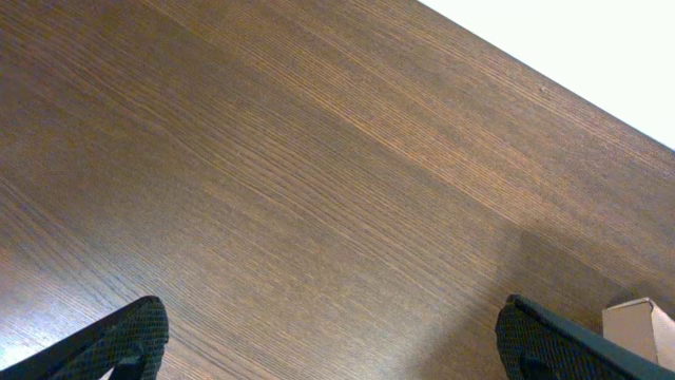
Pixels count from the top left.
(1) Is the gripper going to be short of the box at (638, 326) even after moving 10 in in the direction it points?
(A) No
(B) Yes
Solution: A
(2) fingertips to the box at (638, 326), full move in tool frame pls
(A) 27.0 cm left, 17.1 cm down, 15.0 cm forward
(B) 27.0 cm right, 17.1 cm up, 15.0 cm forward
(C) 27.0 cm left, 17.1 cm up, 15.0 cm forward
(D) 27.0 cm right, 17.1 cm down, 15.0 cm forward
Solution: D
